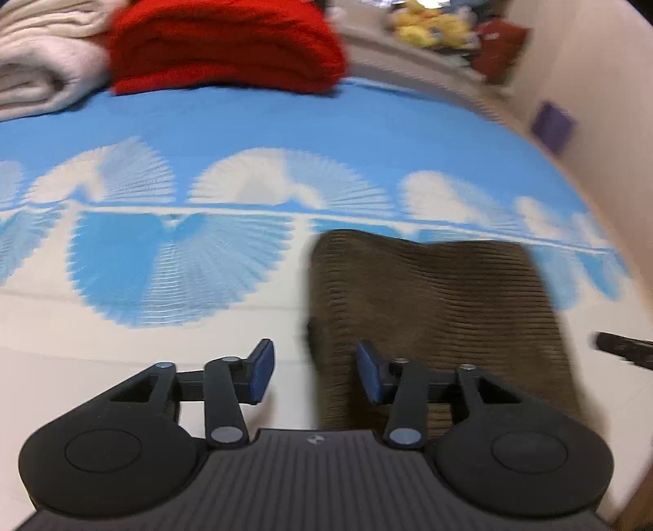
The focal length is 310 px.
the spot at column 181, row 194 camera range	13.8 in.
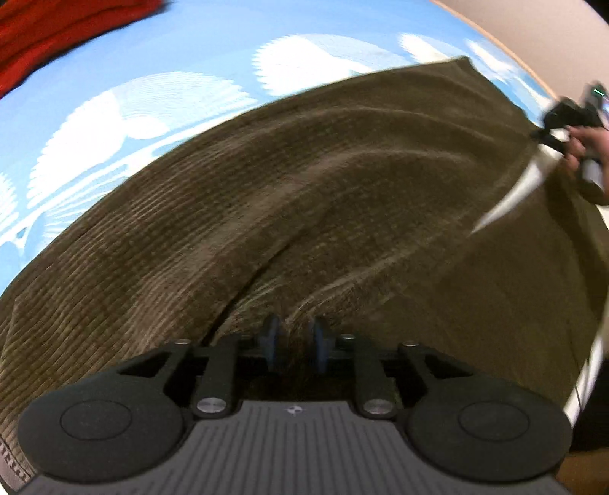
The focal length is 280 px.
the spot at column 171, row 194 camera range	6.5 in.
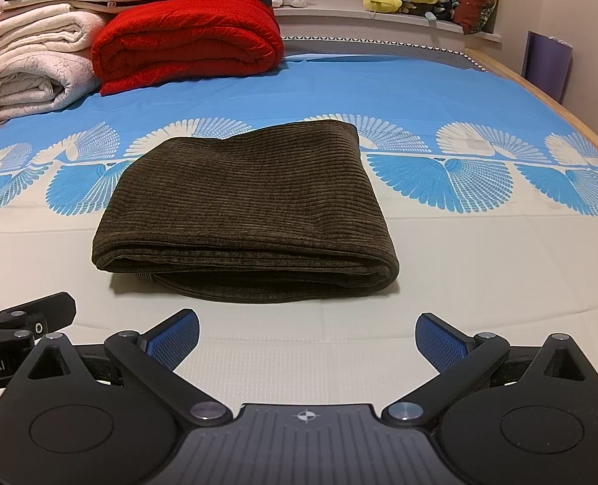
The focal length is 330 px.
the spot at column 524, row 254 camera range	14.7 in.
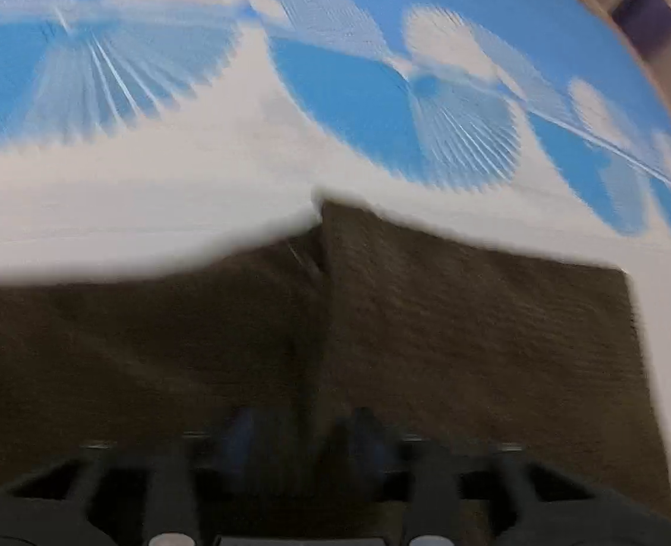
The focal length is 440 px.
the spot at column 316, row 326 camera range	7.6 in.
